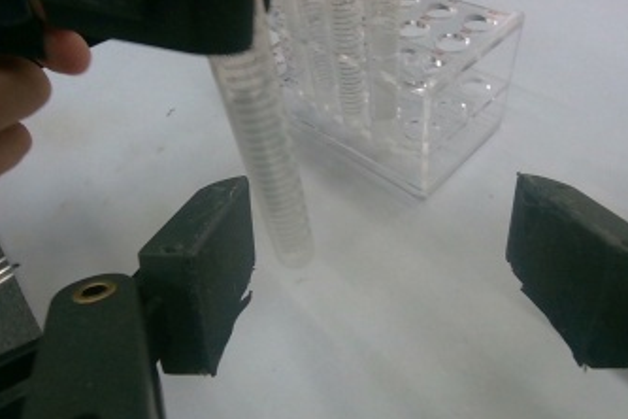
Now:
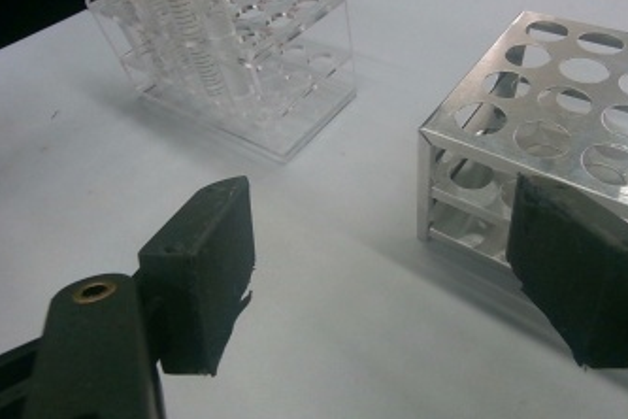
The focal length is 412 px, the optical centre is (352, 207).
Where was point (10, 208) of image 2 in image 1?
[127, 211]
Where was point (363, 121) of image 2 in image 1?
[510, 159]
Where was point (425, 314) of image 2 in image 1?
[613, 417]
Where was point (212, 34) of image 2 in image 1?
[374, 52]
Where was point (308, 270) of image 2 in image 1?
[461, 336]
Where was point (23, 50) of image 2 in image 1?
hidden
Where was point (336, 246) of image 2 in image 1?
[493, 310]
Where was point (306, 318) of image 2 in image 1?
[463, 397]
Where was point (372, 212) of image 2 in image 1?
hidden
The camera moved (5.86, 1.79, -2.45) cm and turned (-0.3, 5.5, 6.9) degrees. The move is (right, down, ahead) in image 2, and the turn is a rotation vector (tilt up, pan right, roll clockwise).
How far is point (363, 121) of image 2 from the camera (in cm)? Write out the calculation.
In image 1: (510, 159)
Lens distortion: small
With the camera's turn undone = (510, 159) rotated by (0.3, -5.5, -6.9) degrees = (460, 143)
Parallax in x = 460 - 363 = 97 px
Pixels from centre = 460 - 352 = 108 px
Depth = (focal length × move right - pixels from centre × move ahead) / parallax = (412 × 5.86 - 108 × (-2.45)) / 97 = (2414.32 - (-264.6)) / 97 = 2678.92 / 97 = 27.6 cm
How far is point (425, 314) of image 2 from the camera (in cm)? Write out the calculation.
In image 1: (613, 417)
Lens distortion: small
With the camera's turn undone = (613, 417) rotated by (0.3, -5.5, -6.9) degrees = (581, 374)
Parallax in x = 581 - 425 = 156 px
Pixels from centre = 581 - 352 = 229 px
Depth = (focal length × move right - pixels from centre × move ahead) / parallax = (412 × 5.86 - 229 × (-2.45)) / 156 = (2414.32 - (-561.05)) / 156 = 2975.37 / 156 = 19.1 cm
